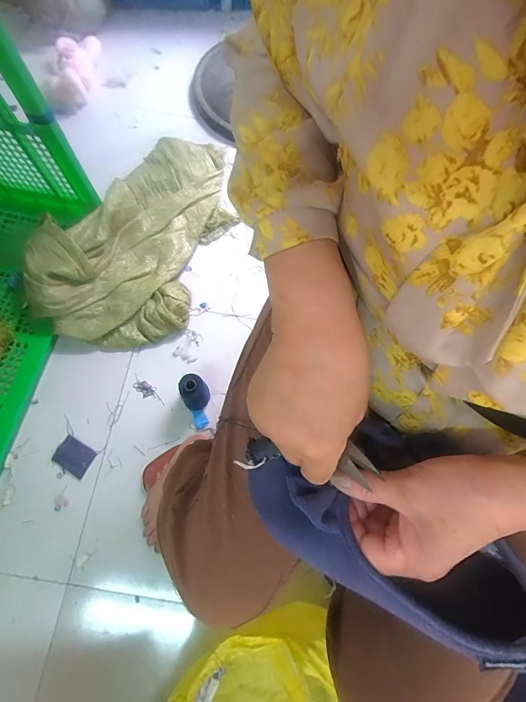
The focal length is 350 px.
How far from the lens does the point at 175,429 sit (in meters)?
0.778

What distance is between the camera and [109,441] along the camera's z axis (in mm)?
765

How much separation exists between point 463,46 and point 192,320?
2.491 feet

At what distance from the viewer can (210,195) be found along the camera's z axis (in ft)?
3.121

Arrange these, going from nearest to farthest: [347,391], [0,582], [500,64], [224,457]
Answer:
[500,64]
[347,391]
[224,457]
[0,582]

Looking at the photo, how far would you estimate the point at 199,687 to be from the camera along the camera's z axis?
0.452 m

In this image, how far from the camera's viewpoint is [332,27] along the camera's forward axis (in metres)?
0.156

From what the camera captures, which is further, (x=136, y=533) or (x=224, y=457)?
(x=136, y=533)

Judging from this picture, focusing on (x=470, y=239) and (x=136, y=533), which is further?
(x=136, y=533)

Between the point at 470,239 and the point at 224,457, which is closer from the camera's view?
the point at 470,239

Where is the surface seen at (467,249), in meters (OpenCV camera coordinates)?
(0.093, -0.046, 0.160)

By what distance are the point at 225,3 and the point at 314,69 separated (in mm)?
1456

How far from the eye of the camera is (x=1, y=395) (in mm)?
769

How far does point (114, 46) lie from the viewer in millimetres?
1086

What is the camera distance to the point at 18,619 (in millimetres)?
673

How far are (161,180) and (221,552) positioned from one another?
3.033 feet

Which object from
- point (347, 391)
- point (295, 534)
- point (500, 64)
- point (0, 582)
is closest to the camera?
point (500, 64)

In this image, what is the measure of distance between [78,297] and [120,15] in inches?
40.02

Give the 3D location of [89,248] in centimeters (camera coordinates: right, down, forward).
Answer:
(-40.7, -24.1, 82.4)

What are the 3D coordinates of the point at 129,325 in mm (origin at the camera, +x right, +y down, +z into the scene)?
(-311, -58, 816)

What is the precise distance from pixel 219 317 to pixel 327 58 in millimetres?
718

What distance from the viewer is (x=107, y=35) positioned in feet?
3.701

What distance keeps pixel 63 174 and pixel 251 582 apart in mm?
890
